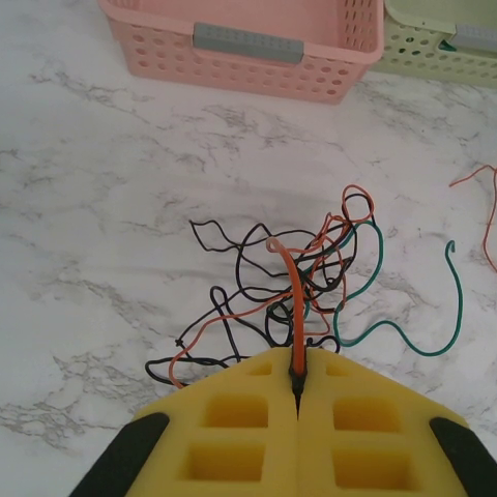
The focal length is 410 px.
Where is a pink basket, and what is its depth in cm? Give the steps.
Position in the image: (291, 49)
Edge pixels: (123, 51), (381, 51)
Span in pixels = 381 - 123 = 258 px
Physical span: about 20.2 cm
Distance = focal length * physical span / span in pixels = 410 * 20.2 / 258 = 32.1 cm
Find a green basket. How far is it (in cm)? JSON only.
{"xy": [496, 44], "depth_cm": 34.9}
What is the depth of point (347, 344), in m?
0.33
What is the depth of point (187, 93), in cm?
35.8
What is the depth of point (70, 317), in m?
0.29
